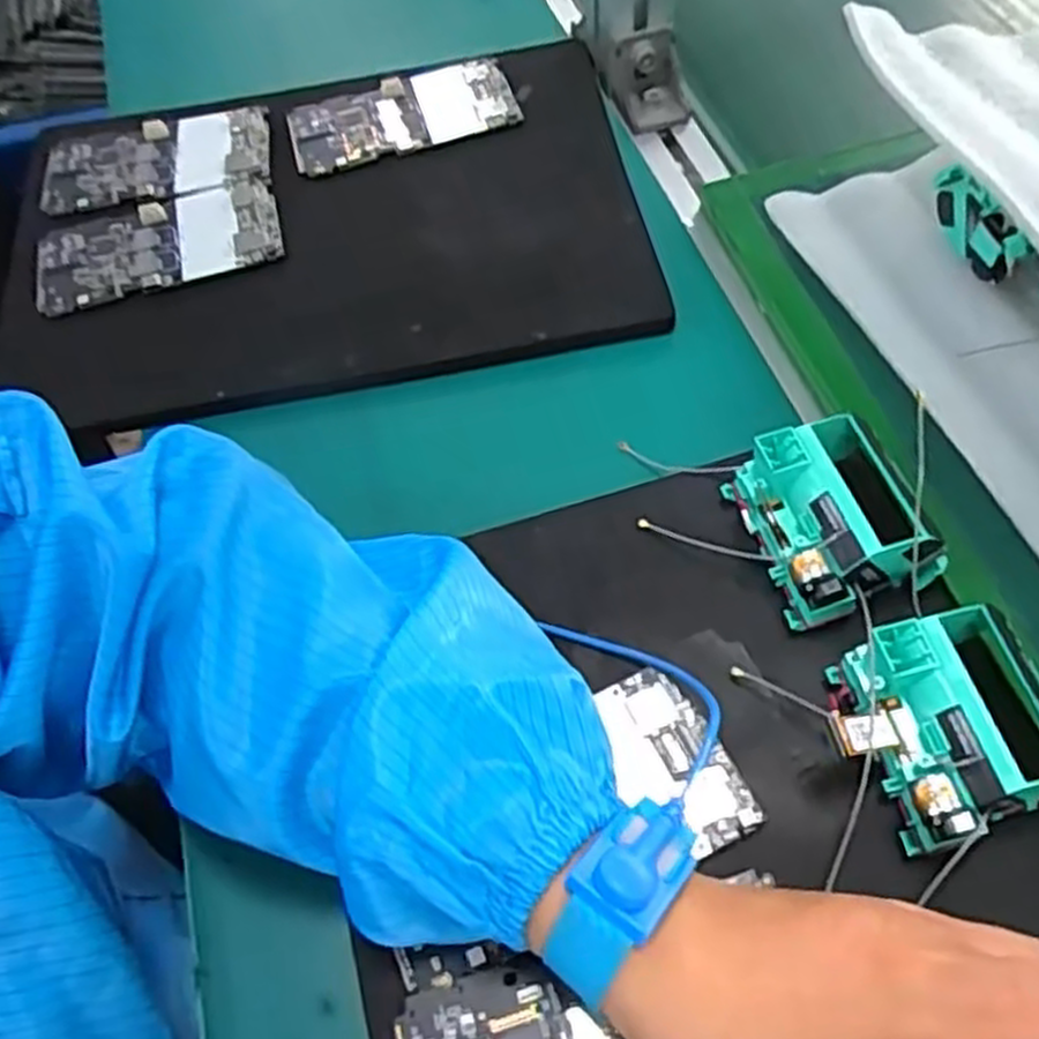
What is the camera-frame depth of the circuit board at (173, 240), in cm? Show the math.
Edges: (35, 276), (279, 214)
Actual size across the view ≈ 13.5 cm
Size in the image = sqrt((279 - 35)^2 + (276 - 214)^2) = 252 px
Focal length ≈ 910 px
Depth = focal length * actual size / size in the image = 910 * 13.5 / 252 = 48.8 cm
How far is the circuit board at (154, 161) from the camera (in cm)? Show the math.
Edges: (43, 178), (269, 138)
Actual size across the view ≈ 13.3 cm
Size in the image = sqrt((269 - 43)^2 + (178 - 138)^2) = 230 px
Depth = focal length * actual size / size in the image = 910 * 13.3 / 230 = 52.6 cm
